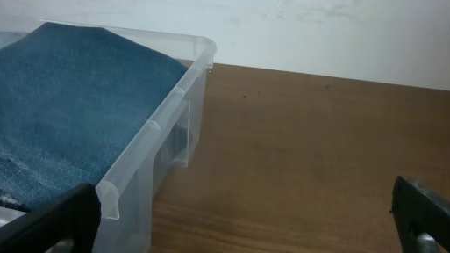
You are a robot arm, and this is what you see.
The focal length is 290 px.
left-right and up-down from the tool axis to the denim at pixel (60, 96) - 17 cm left / 4 cm down.
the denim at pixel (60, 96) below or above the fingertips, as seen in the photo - Above.
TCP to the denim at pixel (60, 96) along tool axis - 17 cm.
